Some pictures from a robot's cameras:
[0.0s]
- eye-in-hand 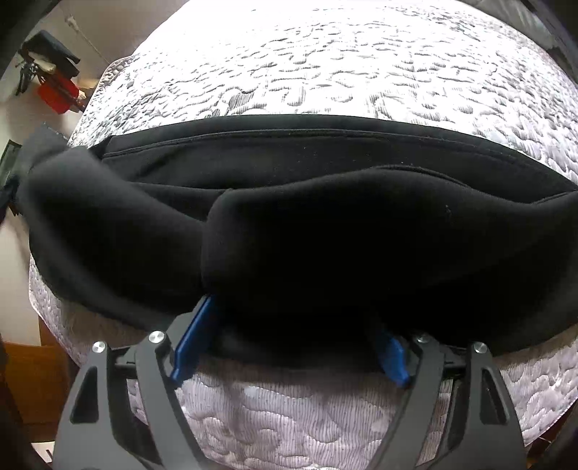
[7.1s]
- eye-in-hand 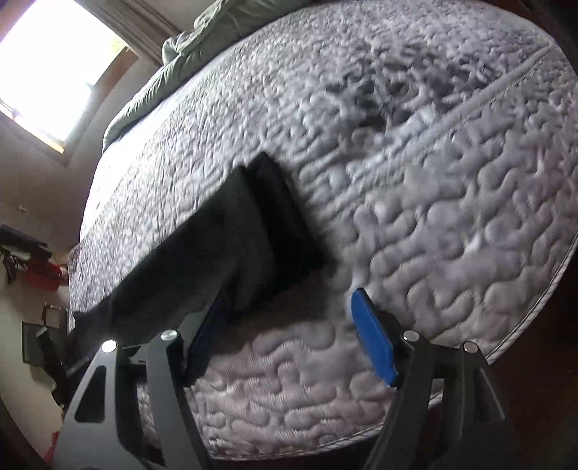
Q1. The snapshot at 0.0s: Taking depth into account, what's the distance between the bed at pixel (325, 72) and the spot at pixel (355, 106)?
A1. About 0.053 m

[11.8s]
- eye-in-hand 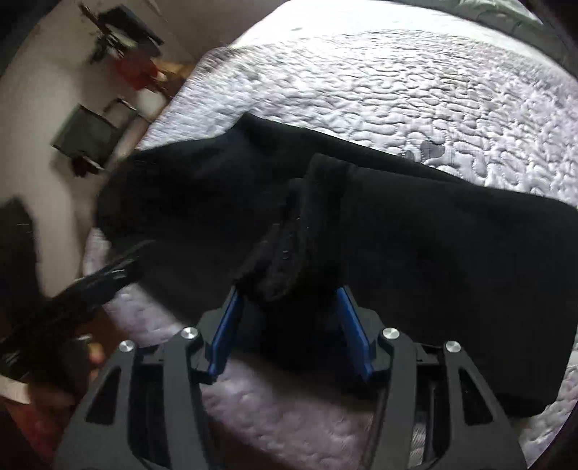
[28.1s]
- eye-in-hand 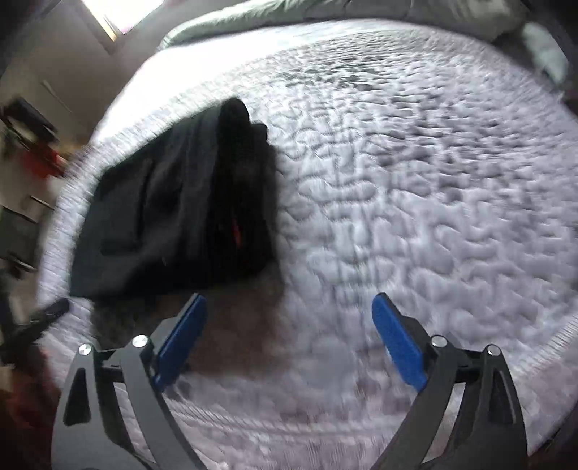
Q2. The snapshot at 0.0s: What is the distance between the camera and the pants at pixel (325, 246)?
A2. About 0.078 m

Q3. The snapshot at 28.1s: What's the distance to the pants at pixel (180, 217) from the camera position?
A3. About 0.151 m

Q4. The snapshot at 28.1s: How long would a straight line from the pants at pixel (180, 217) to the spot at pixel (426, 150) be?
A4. About 0.227 m

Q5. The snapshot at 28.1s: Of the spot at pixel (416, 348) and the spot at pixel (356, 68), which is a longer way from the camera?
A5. The spot at pixel (356, 68)

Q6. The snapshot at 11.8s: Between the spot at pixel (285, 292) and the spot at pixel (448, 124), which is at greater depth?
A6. The spot at pixel (448, 124)

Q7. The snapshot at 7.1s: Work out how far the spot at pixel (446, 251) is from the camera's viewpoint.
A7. About 0.111 m

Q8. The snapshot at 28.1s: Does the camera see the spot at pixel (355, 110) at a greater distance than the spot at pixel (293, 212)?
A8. Yes

